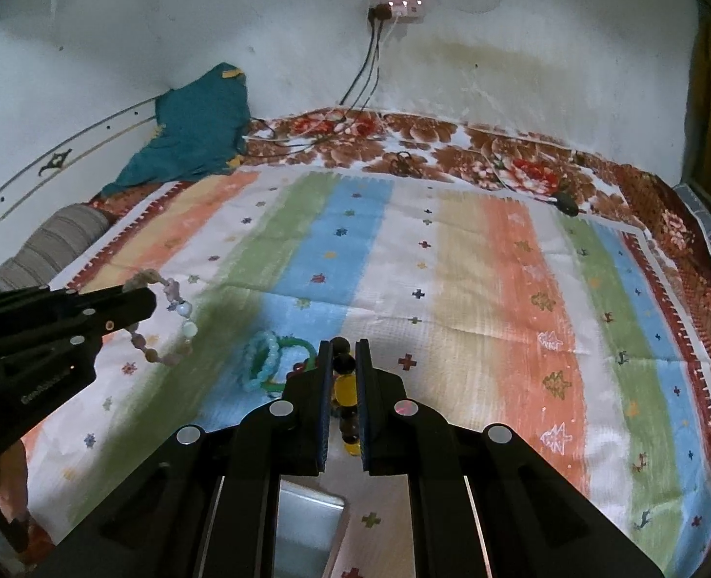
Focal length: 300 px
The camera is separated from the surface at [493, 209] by 564 mm.
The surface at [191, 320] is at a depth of 363 mm.
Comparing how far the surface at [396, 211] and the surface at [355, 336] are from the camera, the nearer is the surface at [355, 336].
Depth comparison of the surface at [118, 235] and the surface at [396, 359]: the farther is the surface at [118, 235].
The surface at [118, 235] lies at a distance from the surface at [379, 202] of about 612 mm.
